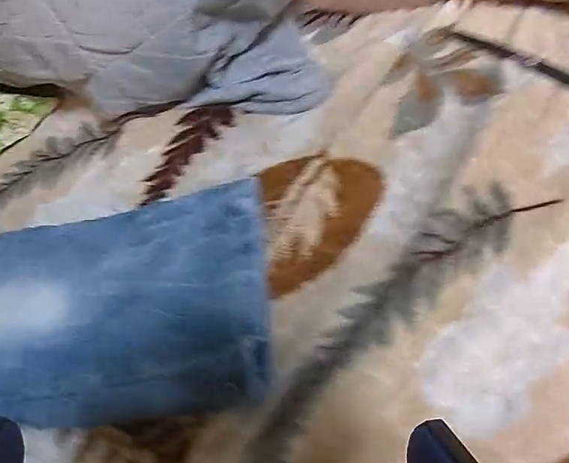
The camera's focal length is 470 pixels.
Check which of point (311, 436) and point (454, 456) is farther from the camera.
Point (311, 436)
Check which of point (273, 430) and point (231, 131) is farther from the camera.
Point (231, 131)
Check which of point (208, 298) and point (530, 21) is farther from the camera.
Point (530, 21)
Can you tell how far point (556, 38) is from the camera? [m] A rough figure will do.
0.38 metres
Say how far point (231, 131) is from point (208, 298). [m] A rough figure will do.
0.15 metres
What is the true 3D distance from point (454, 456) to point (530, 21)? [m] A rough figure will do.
0.47 metres
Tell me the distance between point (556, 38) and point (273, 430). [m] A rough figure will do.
0.45 metres
